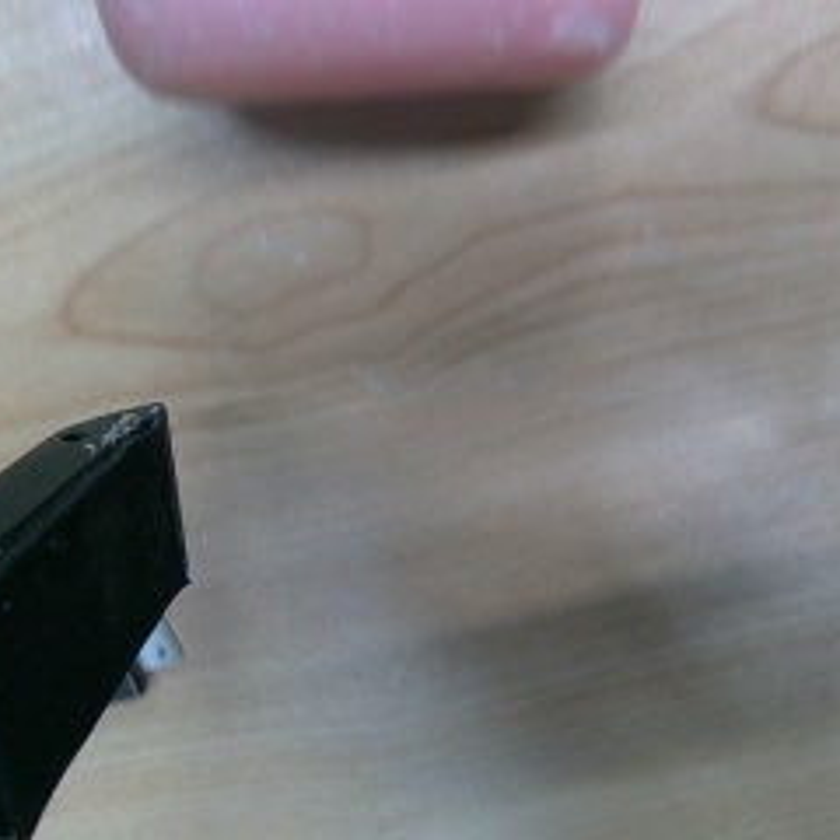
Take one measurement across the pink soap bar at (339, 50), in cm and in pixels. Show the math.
Actual size ≈ 4.9 cm
Edge pixels: (117, 50), (617, 50)
Size in the image = 617 - 117 = 500 px
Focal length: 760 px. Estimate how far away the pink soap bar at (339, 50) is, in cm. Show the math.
Depth = focal length · actual size / size in the image = 760 · 4.9 / 500 = 7.4 cm
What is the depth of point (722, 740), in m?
0.132
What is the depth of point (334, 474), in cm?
11.6
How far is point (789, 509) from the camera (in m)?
0.117
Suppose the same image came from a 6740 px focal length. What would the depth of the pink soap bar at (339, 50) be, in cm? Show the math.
Depth = focal length · actual size / size in the image = 6740 · 4.9 / 500 = 66.1 cm
